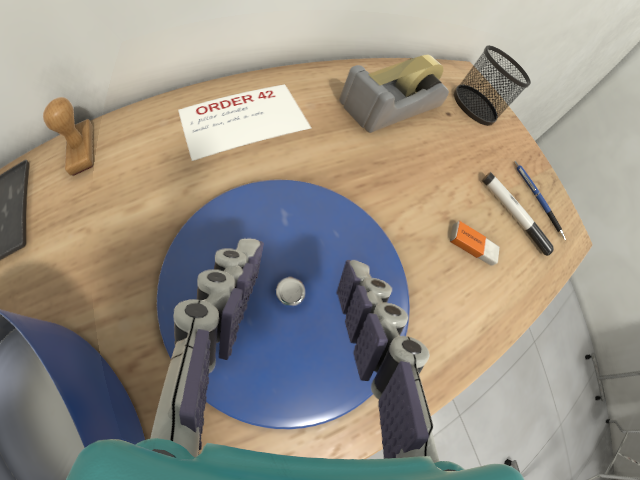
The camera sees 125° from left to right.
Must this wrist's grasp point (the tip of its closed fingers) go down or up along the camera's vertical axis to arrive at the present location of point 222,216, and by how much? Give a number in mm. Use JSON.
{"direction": "up", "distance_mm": 41}

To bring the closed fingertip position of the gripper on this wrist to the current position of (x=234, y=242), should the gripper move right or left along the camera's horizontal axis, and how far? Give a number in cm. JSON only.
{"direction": "left", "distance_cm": 5.5}

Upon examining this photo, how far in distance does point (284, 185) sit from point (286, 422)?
18.6 centimetres

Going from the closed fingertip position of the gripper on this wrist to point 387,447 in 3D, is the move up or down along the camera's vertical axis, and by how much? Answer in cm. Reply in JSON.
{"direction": "down", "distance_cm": 4.0}

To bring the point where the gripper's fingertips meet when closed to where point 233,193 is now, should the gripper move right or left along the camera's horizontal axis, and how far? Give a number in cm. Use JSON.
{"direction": "left", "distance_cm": 6.1}

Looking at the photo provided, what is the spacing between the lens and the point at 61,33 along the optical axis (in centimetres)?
14.1

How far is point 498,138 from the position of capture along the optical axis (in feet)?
1.220

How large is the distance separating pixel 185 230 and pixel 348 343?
0.151 m

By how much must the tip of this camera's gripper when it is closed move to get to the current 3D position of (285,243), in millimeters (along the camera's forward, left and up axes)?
(76, 17, 20)

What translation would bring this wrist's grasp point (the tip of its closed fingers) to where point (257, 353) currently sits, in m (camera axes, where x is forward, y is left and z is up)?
(0.043, 0.034, -0.057)

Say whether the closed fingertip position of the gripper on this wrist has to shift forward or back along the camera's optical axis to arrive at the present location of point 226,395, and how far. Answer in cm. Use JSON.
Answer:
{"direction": "forward", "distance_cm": 2.8}

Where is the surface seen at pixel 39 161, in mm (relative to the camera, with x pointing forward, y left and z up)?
(214, 316, 88)

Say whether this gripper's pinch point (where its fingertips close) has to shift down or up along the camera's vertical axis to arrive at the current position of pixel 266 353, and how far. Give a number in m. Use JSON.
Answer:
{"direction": "down", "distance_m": 0.057}

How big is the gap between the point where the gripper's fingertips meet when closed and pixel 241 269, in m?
0.037

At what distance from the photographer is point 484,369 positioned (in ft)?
0.780

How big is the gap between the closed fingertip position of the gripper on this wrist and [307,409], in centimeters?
10.4

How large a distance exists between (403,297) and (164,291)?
0.186m

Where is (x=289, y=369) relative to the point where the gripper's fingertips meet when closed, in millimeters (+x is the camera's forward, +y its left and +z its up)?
(44, 12, -68)

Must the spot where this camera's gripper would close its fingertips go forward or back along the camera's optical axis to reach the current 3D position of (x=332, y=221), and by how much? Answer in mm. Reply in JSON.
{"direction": "forward", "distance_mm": 92}

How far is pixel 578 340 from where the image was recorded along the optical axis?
4.091 feet
